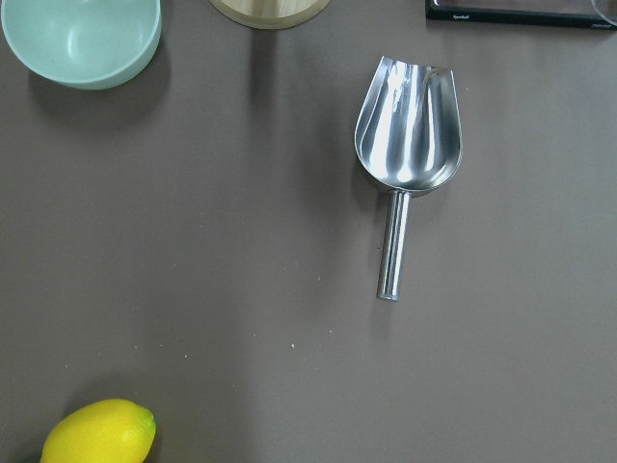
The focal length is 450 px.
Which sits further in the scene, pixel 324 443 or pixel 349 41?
pixel 349 41

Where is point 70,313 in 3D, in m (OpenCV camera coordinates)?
(-0.217, 0.076, 0.406)

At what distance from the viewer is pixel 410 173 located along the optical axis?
0.409 metres

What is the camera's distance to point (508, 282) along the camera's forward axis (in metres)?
0.427

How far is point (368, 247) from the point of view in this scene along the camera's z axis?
16.73 inches

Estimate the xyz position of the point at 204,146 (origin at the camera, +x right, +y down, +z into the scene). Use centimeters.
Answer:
(-10.1, -8.1, 43.0)

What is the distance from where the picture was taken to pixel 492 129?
1.459ft

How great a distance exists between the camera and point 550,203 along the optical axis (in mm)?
438

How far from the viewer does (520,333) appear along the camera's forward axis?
0.421 meters

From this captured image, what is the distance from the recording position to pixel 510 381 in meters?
0.415

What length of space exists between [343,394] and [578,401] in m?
0.221

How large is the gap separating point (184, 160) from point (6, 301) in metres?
0.205

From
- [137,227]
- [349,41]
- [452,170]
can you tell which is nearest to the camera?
[452,170]

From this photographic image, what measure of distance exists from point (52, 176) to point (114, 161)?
0.192 feet

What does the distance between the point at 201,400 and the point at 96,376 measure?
97 millimetres

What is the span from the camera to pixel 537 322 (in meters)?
0.423

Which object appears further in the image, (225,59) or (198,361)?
(225,59)

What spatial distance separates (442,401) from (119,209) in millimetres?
350

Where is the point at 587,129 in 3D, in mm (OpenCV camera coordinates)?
(280, -101, 449)

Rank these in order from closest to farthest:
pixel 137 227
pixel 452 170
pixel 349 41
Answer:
pixel 452 170 < pixel 137 227 < pixel 349 41

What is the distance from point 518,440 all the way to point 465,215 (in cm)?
21.3

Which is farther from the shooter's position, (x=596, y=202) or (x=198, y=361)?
(x=596, y=202)

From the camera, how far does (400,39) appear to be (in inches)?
17.81
